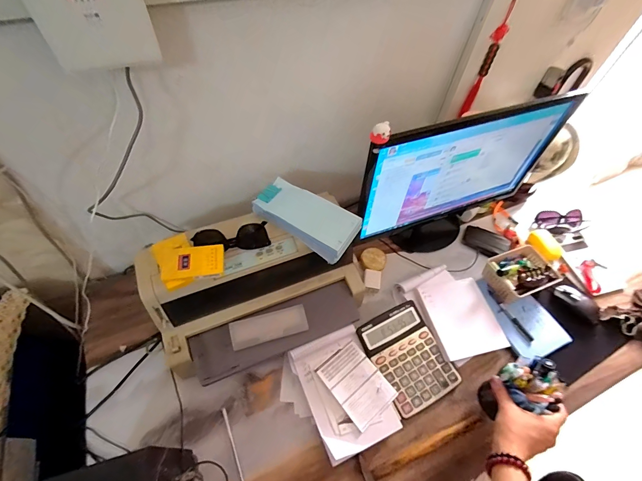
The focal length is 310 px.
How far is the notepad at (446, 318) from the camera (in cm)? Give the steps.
Edge pixels: (422, 272), (470, 358)
Real size ≈ 22.9 cm
Size in pixels = √((470 − 422)² + (358 − 272)²) = 98 px
Depth = focal length × real size ÷ size in pixels = 310 × 22.9 ÷ 98 = 72.4 cm
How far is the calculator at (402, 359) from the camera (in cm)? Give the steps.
Edge pixels: (380, 314), (434, 402)
Real size ≈ 22.0 cm
Size in pixels = √((434 − 380)² + (402 − 314)²) = 103 px
Depth = focal length × real size ÷ size in pixels = 310 × 22.0 ÷ 103 = 66.2 cm
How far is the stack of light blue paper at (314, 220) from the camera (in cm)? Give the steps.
Edge pixels: (266, 186), (350, 244)
Real size ≈ 20.6 cm
Size in pixels = √((350 − 266)² + (244 − 186)²) = 102 px
Depth = focal length × real size ÷ size in pixels = 310 × 20.6 ÷ 102 = 62.6 cm
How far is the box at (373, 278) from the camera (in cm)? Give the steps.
Edge pixels: (372, 269), (372, 289)
Real size ≈ 4.9 cm
Size in pixels = 289 − 269 = 20 px
Depth = focal length × real size ÷ size in pixels = 310 × 4.9 ÷ 20 = 76.0 cm
